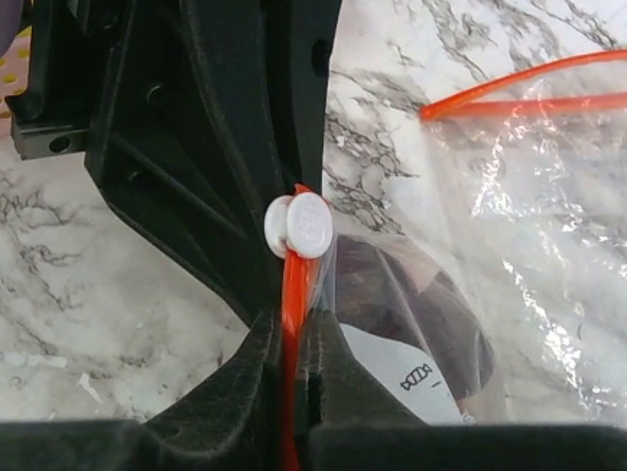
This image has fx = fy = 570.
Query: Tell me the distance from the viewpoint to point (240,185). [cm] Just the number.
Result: 14.2
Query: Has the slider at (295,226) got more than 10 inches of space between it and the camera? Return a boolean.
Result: false
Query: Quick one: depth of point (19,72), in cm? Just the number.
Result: 32.7
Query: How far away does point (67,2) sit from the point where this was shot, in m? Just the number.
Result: 0.135
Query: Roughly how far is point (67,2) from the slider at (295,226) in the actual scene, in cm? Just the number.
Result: 7.6
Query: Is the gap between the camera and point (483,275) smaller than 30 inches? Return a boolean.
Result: true
